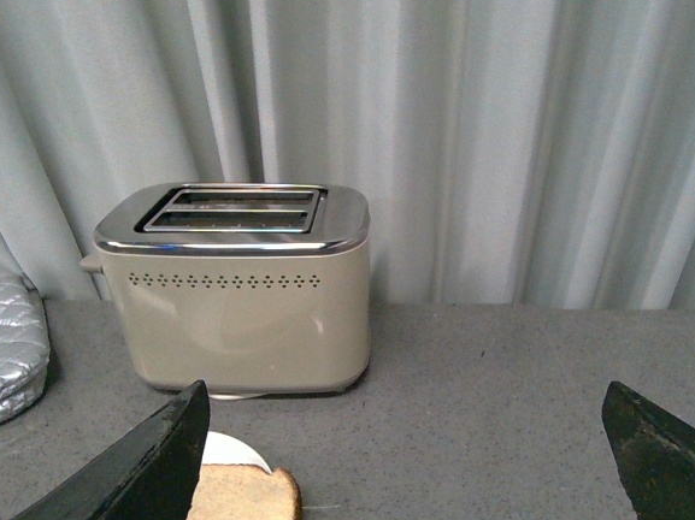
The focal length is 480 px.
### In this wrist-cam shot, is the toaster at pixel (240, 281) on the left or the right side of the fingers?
left

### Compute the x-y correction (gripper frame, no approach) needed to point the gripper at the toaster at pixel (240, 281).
left by 0.110 m, down by 0.135 m

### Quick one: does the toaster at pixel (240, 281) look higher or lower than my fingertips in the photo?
higher

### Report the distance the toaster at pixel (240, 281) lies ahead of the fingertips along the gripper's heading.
0.287 m

